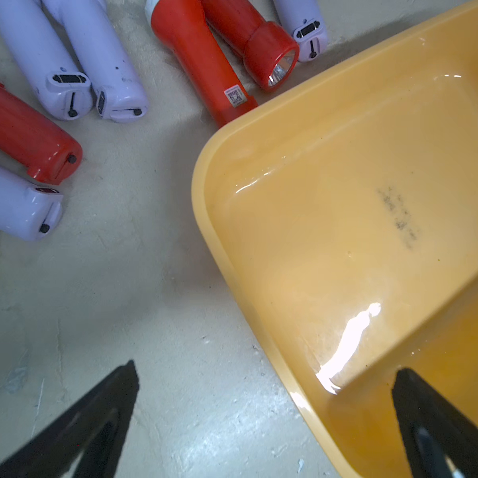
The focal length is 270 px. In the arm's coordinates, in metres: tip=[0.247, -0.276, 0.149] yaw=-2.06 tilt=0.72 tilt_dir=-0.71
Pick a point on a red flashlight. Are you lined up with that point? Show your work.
Red flashlight: at (2, 122)
Spot straight below the gripper: (239, 335)
Offset right in the picture ≈ -0.172 m
Offset up in the picture ≈ 0.141 m
Picture right, in the arm's axes = (cos(yaw), sin(yaw)) = (cos(-2.06), sin(-2.06)) = (-0.470, -0.883)
Picture up, in the arm's axes = (-sin(yaw), cos(yaw)) = (0.883, -0.470)
Move = offset right × picture right + offset up × picture up = -0.172 × (-0.470, -0.883) + 0.141 × (0.883, -0.470) = (0.205, 0.086) m
Goal = tip + move = (0.247, -0.276) + (0.205, 0.086) = (0.452, -0.190) m
Distance to move = √(0.205² + 0.086²) = 0.222 m
Lined up (within 0.02 m)? 0.222 ≥ 0.02, so no
